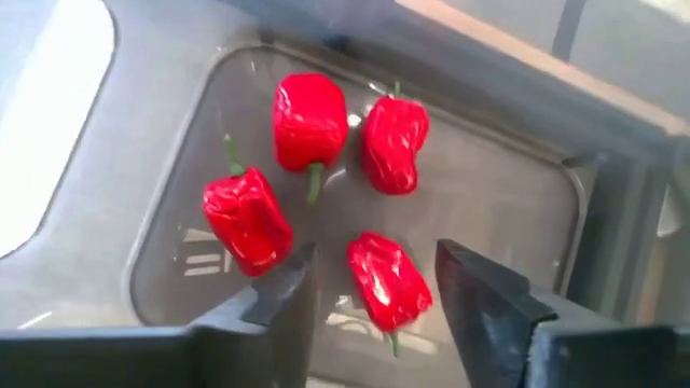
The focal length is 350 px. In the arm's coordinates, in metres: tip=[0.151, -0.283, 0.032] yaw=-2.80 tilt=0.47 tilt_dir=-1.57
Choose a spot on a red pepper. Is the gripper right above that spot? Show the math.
Red pepper: pixel (250, 226)
Where the gripper would land: (370, 248)
Gap right in the image ≈ -0.042 m
Gap up in the image ≈ 0.007 m
Image right, in the arm's axes = (cos(yaw), sin(yaw)) = (cos(-2.80), sin(-2.80)) = (-0.942, -0.335)
Image up, in the arm's axes = (-sin(yaw), cos(yaw)) = (0.335, -0.942)
Move = gap right × image right + gap up × image up = -0.042 × (-0.942, -0.335) + 0.007 × (0.335, -0.942) = (0.042, 0.007) m
New position = tip + move = (0.151, -0.283) + (0.042, 0.007) = (0.193, -0.276) m
Length of the move = √(0.042² + 0.007²) = 0.043 m
Lined up (within 0.02 m)? 0.043 ≥ 0.02, so no
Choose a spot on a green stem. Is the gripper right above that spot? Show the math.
Green stem: pixel (231, 149)
Where the gripper would land: (370, 248)
Gap right in the image ≈ -0.053 m
Gap up in the image ≈ 0.038 m
Image right, in the arm's axes = (cos(yaw), sin(yaw)) = (cos(-2.80), sin(-2.80)) = (-0.942, -0.335)
Image up, in the arm's axes = (-sin(yaw), cos(yaw)) = (0.335, -0.942)
Move = gap right × image right + gap up × image up = -0.053 × (-0.942, -0.335) + 0.038 × (0.335, -0.942) = (0.063, -0.018) m
New position = tip + move = (0.151, -0.283) + (0.063, -0.018) = (0.214, -0.301) m
Length of the move = √(0.063² + (-0.018)²) = 0.066 m
Lined up (within 0.02 m)? 0.066 ≥ 0.02, so no
